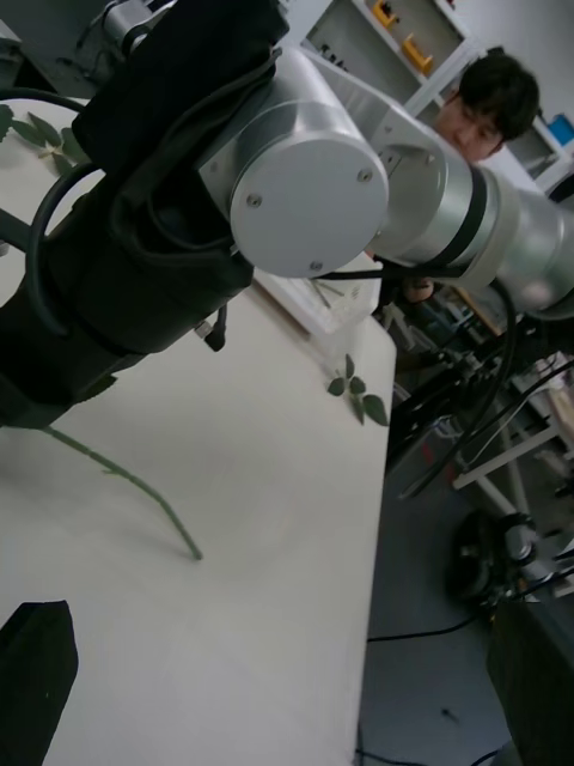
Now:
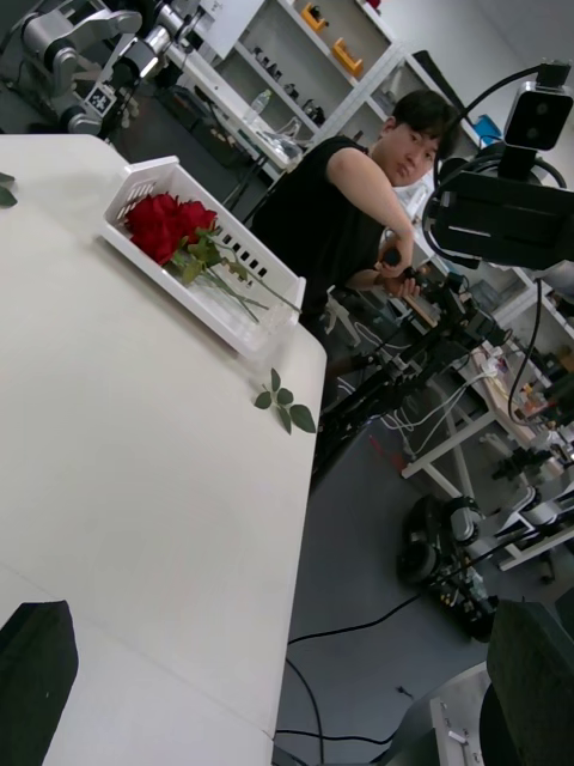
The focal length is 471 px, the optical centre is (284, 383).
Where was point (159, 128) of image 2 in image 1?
hidden
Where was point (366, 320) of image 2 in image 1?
[420, 324]
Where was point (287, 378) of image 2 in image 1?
[360, 367]
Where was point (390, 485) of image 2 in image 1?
[440, 495]
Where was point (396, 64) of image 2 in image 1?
[468, 60]
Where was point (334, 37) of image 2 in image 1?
[404, 34]
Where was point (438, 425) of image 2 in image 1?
[494, 437]
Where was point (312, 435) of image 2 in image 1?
[385, 428]
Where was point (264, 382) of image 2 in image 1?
[338, 368]
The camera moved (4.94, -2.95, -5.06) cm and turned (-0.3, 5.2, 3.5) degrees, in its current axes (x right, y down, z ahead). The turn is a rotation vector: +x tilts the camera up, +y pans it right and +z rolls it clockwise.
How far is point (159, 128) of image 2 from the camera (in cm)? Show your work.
Same point in image 1: hidden, so can't triangulate
Depth ≈ 409.8 cm
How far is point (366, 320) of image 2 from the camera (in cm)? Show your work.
Same point in image 1: (420, 324)
Lens distortion: small
Without the rotation = (420, 324) rotated by (0.3, -5.2, -3.5) degrees = (371, 316)
Parallax in x = 371 - 366 = 5 px, too small to triangulate
Depth ≈ 451.1 cm
